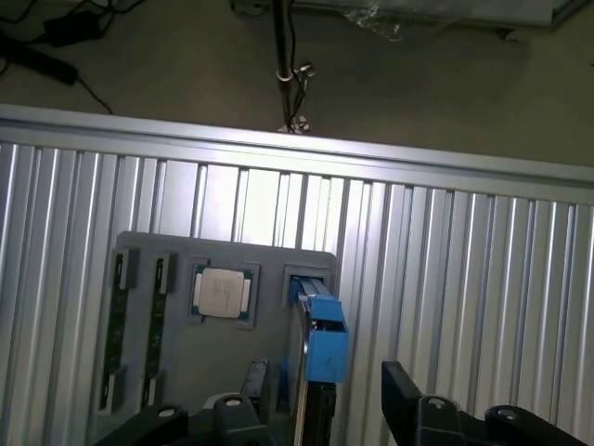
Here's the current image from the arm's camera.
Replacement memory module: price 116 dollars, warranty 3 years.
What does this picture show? A grey board holding a square chip, two upright green sticks and a blue-ended part sits on a ridged metal surface, with black gripper fingers at the bottom edge.
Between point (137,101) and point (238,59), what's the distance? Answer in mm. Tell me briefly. Best guess: 357 millimeters.
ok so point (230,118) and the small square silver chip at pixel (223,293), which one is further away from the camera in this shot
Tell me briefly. Looks like point (230,118).
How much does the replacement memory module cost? The replacement memory module costs 116 dollars.
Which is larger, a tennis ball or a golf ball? A tennis ball
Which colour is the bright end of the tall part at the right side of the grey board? Blue
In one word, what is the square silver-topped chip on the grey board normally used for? Computing
